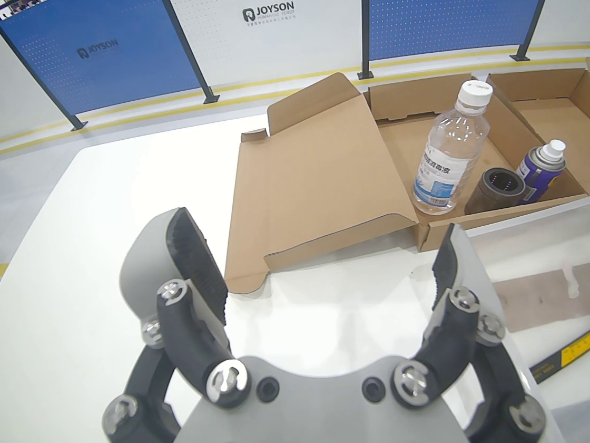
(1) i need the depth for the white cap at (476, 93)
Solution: 24.2 cm
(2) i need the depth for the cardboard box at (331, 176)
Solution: 39.1 cm
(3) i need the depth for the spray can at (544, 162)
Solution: 28.8 cm
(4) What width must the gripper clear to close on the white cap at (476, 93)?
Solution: 3.1 cm
